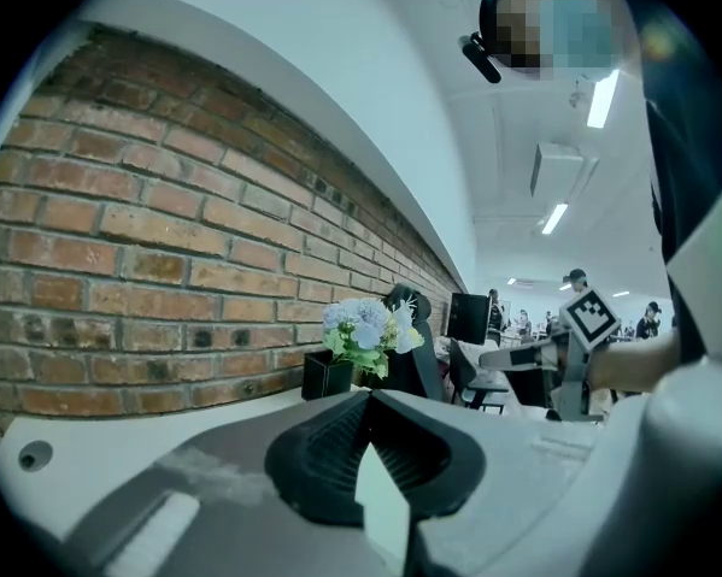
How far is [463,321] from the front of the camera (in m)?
1.566

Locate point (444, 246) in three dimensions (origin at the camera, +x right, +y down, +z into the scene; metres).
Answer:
(0.518, -0.267, 1.061)

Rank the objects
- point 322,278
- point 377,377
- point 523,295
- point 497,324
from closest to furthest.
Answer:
point 322,278, point 377,377, point 497,324, point 523,295

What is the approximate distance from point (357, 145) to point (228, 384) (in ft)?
2.128

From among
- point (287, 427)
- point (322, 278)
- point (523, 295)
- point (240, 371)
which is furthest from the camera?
point (523, 295)

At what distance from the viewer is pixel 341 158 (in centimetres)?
51.0

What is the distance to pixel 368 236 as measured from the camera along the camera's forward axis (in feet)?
2.167

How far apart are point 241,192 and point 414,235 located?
901 mm

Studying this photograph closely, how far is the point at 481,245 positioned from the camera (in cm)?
373.8

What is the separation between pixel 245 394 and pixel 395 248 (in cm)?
79.2

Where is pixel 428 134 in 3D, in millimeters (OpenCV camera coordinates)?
(347, -812, 754)

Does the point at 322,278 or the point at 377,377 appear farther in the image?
the point at 377,377

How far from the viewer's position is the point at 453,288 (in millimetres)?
2189

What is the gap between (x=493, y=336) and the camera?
236.4 cm

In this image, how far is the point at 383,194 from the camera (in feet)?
2.372

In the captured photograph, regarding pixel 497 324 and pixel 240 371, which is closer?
pixel 240 371

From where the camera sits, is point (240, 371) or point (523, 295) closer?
point (240, 371)

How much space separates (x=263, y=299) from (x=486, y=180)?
328.6 cm

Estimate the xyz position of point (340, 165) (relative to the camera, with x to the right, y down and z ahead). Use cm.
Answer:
(-6.5, -39.0, 51.3)

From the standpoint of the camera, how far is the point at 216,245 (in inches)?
11.10

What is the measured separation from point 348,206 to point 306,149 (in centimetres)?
21.3

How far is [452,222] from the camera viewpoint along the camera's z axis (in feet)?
4.092

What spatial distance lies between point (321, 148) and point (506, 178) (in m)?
3.091
